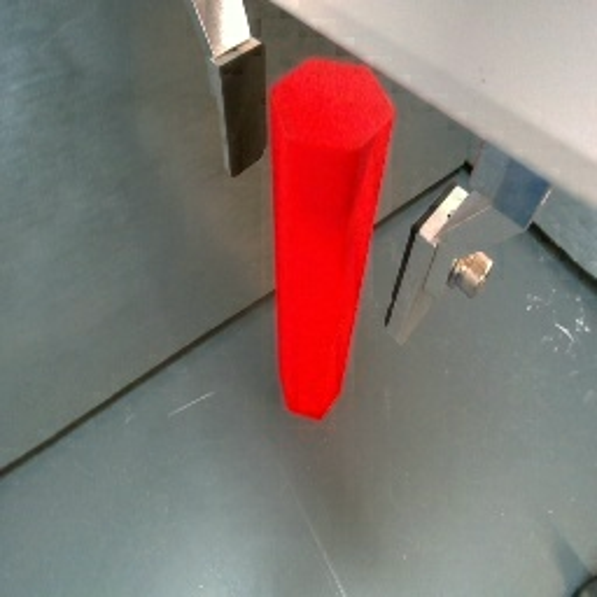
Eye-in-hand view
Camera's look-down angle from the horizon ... 53 deg
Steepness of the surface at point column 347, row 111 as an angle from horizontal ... 2 deg
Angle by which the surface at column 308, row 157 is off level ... 85 deg
